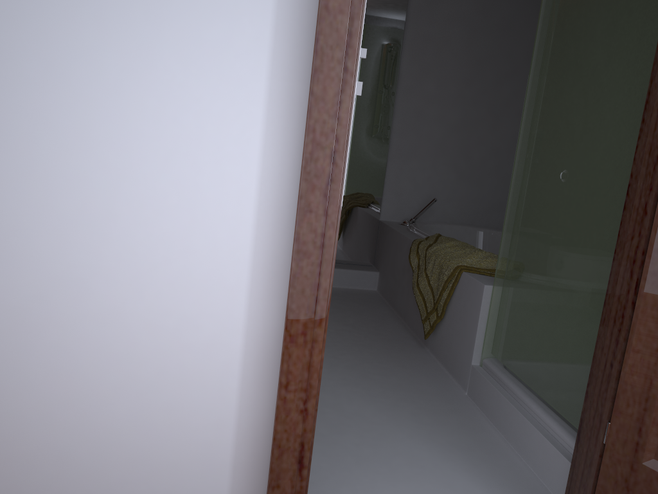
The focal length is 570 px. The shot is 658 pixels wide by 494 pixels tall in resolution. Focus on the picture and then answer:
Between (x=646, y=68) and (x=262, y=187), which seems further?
(x=646, y=68)

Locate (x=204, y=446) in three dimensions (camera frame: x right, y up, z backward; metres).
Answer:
(-0.27, -0.43, -1.22)

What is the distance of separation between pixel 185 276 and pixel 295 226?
25 cm

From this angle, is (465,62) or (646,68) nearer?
(646,68)

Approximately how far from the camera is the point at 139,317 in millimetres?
1148

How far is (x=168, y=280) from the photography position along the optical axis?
3.75ft

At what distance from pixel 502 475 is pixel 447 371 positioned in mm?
792

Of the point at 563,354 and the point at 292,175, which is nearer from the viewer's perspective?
the point at 292,175

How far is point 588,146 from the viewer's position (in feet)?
5.62

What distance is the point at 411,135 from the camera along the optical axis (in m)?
3.84

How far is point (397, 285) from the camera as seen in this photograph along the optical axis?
11.0 ft

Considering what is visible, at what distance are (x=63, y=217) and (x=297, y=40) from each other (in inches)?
22.1

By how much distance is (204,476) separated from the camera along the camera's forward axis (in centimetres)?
123

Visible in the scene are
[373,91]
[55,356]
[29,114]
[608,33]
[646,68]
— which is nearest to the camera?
[29,114]

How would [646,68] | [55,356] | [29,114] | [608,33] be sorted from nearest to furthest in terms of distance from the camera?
[29,114] < [55,356] < [646,68] < [608,33]

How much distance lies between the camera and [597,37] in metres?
1.72

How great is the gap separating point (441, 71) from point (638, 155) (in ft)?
8.57

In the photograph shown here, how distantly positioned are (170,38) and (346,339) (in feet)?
6.35

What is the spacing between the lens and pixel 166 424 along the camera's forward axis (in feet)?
3.93

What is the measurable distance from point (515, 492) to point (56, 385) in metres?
1.25

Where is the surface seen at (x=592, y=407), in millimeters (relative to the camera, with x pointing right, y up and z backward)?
(642, -390, -1387)

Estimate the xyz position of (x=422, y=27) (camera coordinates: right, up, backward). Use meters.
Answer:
(0.61, 1.43, -3.71)

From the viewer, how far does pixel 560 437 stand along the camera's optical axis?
1.68 m
